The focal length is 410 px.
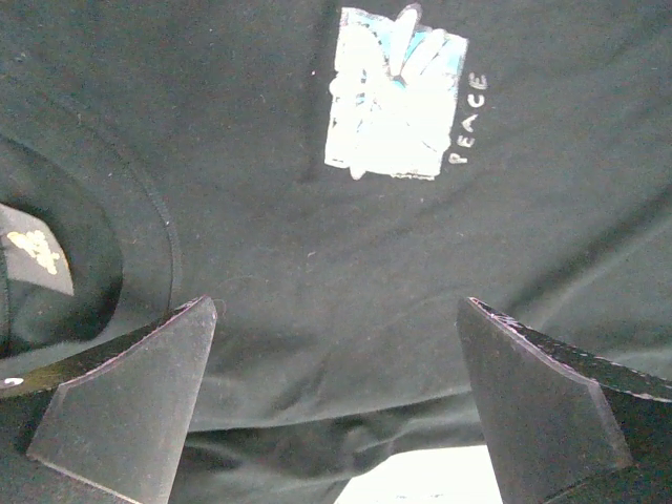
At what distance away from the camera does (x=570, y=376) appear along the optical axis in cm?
7.7

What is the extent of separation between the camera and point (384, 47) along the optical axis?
0.21m

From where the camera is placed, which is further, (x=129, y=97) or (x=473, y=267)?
(x=473, y=267)

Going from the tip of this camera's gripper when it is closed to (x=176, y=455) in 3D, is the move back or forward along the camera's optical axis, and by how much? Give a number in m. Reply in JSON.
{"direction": "back", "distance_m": 0.032}

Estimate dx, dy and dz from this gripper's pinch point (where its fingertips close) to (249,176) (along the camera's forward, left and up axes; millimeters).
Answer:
(69, 44, 61)

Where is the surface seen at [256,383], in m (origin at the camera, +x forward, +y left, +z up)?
(0.273, 0.052, -0.083)

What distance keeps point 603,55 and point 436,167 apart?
108mm

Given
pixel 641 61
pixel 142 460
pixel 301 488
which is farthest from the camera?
pixel 301 488

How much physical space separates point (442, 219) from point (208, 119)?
5.87 inches

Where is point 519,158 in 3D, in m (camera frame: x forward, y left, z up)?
(0.252, -0.114, 0.063)

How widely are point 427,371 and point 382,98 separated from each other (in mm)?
191

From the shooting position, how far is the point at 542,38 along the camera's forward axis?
21.7 cm

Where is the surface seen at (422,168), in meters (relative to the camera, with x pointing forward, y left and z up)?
(0.241, -0.052, 0.053)

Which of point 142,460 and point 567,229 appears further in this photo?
point 567,229

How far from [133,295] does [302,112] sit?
0.454 feet

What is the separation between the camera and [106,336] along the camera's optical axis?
0.23 m

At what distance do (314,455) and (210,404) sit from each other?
0.10 meters

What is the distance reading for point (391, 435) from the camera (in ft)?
1.05

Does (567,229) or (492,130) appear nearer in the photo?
(492,130)

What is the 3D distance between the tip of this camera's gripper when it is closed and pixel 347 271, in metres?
0.11

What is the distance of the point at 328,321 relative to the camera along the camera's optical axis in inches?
10.80

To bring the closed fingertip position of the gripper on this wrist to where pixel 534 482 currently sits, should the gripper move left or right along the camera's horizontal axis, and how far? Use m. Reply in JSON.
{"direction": "right", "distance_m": 0.046}

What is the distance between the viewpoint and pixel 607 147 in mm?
252

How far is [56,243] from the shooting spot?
0.21 meters

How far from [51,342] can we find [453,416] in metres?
0.28

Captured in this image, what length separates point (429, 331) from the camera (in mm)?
291

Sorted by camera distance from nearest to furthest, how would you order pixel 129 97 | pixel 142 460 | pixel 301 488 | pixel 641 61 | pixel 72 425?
pixel 72 425
pixel 142 460
pixel 129 97
pixel 641 61
pixel 301 488
